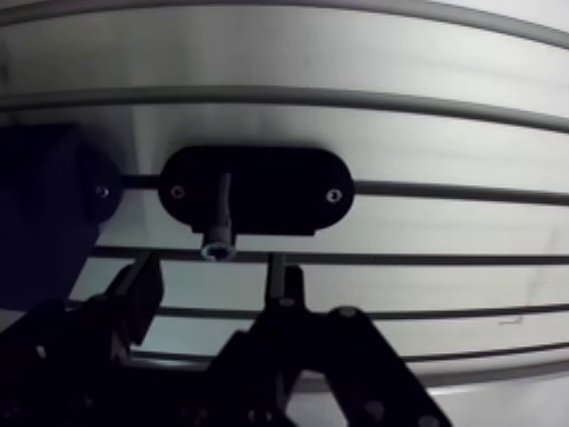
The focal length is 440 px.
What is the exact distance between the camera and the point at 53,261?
188mm

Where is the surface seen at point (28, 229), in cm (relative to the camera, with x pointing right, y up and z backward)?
(-11.1, -0.6, -16.5)

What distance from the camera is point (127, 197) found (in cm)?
23.9

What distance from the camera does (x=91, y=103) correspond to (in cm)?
21.1

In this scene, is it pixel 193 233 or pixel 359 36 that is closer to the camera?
pixel 359 36

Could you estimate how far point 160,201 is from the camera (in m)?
0.23

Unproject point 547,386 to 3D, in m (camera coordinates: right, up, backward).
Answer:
(0.254, -0.166, -0.339)

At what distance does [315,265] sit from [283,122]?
0.309 ft

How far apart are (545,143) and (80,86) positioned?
0.26 metres

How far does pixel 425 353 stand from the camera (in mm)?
315

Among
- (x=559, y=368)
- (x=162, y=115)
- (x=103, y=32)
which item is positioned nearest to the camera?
(x=103, y=32)

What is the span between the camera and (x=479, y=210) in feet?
0.81

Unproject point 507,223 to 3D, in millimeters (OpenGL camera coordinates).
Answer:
(142, -5, -252)

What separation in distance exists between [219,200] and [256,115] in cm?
4.8

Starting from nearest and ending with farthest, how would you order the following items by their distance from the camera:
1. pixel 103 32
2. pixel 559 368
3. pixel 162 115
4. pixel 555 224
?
pixel 103 32
pixel 162 115
pixel 555 224
pixel 559 368

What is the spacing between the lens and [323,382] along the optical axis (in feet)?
1.08

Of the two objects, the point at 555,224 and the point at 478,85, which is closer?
the point at 478,85

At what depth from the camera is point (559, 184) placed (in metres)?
0.24

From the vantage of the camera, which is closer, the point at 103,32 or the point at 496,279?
the point at 103,32

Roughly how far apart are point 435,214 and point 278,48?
13.2 cm

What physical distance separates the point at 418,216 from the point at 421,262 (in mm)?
38

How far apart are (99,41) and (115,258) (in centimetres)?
13.6

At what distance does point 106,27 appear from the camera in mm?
188
